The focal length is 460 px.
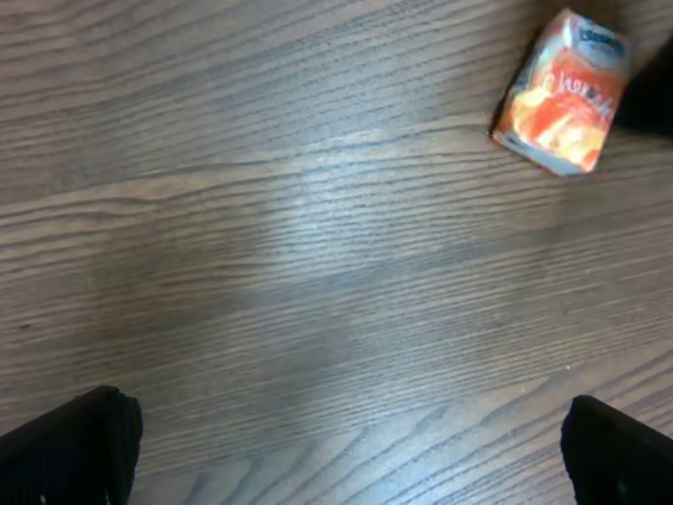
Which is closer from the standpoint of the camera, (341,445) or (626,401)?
(341,445)

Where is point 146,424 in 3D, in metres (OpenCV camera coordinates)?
(-0.101, 0.092, 0.244)

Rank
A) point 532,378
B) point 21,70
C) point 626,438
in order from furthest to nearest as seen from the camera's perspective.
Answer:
1. point 532,378
2. point 21,70
3. point 626,438

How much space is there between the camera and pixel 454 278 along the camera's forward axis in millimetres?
262

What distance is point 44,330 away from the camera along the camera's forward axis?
23.4cm

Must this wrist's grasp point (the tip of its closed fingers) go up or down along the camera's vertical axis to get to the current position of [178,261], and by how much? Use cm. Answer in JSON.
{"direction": "up", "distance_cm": 2.9}

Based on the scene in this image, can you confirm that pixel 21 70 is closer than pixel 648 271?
Yes

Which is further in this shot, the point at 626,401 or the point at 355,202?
the point at 626,401

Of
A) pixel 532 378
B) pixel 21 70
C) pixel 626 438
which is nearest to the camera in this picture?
pixel 626 438

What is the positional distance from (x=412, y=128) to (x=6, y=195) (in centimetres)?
21.2

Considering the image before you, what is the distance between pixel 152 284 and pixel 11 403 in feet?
0.30

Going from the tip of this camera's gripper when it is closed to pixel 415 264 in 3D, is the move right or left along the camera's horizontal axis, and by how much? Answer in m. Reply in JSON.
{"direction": "right", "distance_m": 0.044}

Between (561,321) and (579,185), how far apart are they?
0.273 feet

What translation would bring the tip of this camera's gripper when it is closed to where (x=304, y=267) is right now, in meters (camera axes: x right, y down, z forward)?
(-0.018, -0.026, 0.155)

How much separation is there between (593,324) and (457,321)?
9.0cm

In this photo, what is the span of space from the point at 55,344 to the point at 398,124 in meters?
0.21

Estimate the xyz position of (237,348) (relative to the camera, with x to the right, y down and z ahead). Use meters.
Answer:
(-0.053, 0.052, 0.248)

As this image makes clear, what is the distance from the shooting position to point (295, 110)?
0.802 feet

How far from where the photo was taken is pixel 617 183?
273 mm

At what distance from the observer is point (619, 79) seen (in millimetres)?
239

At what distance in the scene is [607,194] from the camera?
0.895ft

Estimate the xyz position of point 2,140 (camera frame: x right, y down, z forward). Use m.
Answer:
(-0.164, -0.055, 0.226)

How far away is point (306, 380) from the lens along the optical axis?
0.25 metres

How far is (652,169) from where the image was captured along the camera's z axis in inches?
10.87

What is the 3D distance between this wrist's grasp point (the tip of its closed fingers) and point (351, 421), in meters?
0.18

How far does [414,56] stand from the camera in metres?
0.25

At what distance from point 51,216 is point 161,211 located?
0.05m
